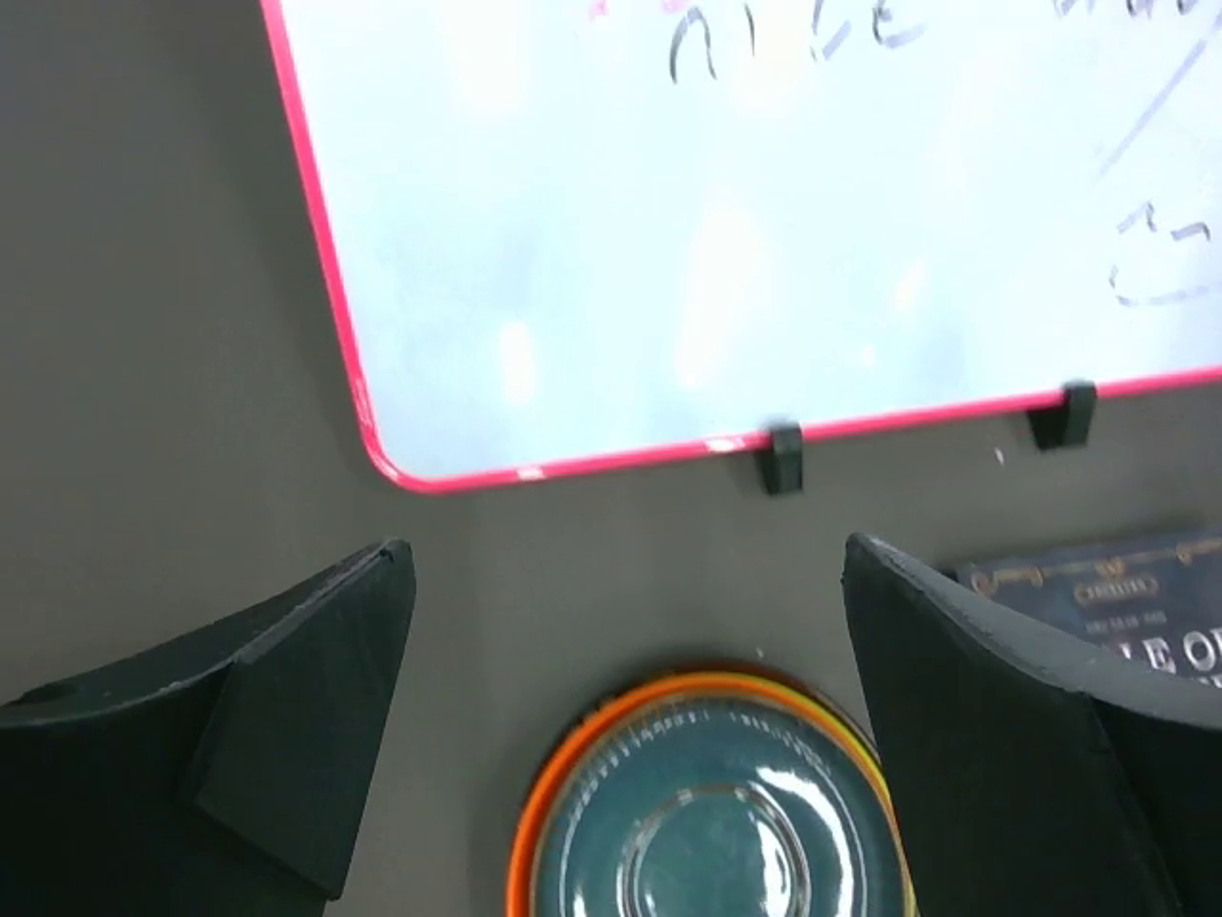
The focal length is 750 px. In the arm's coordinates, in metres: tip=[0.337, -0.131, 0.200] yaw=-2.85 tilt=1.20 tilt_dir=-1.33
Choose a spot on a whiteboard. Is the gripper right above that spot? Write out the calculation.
Whiteboard: pixel (625, 230)
Spot straight below the gripper: (581, 639)
Error right in the image ≈ 0.010 m
Error up in the image ≈ 0.143 m
Image right, in the arm's axes = (cos(yaw), sin(yaw)) = (cos(-2.85), sin(-2.85)) = (-0.958, -0.287)
Image up, in the arm's axes = (-sin(yaw), cos(yaw)) = (0.287, -0.958)
Move = error right · image right + error up · image up = 0.010 · (-0.958, -0.287) + 0.143 · (0.287, -0.958) = (0.031, -0.140) m
Goal = tip + move = (0.337, -0.131) + (0.031, -0.140) = (0.368, -0.271) m
Length of the move = √(0.031² + (-0.140)²) = 0.143 m
Lined up (within 0.02 m)? 0.143 ≥ 0.02, so no
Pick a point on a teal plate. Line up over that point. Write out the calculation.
Teal plate: pixel (718, 807)
Spot straight below the gripper: (581, 639)
Error right in the image ≈ 0.052 m
Error up in the image ≈ -0.064 m
Image right, in the arm's axes = (cos(yaw), sin(yaw)) = (cos(-2.85), sin(-2.85)) = (-0.958, -0.287)
Image up, in the arm's axes = (-sin(yaw), cos(yaw)) = (0.287, -0.958)
Move = error right · image right + error up · image up = 0.052 · (-0.958, -0.287) + (-0.064) · (0.287, -0.958) = (-0.068, 0.046) m
Goal = tip + move = (0.337, -0.131) + (-0.068, 0.046) = (0.269, -0.085) m
Length of the move = √((-0.068)² + 0.046²) = 0.082 m
Lined up before the move (within 0.02 m)? 0.082 ≥ 0.02, so no
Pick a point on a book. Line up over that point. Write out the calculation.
Book: pixel (1138, 597)
Spot straight below the gripper: (581, 639)
Error right in the image ≈ 0.245 m
Error up in the image ≈ 0.017 m
Image right, in the arm's axes = (cos(yaw), sin(yaw)) = (cos(-2.85), sin(-2.85)) = (-0.958, -0.287)
Image up, in the arm's axes = (-sin(yaw), cos(yaw)) = (0.287, -0.958)
Move = error right · image right + error up · image up = 0.245 · (-0.958, -0.287) + 0.017 · (0.287, -0.958) = (-0.230, -0.087) m
Goal = tip + move = (0.337, -0.131) + (-0.230, -0.087) = (0.107, -0.218) m
Length of the move = √((-0.230)² + (-0.087)²) = 0.246 m
Lined up before the move (within 0.02 m)? 0.246 ≥ 0.02, so no
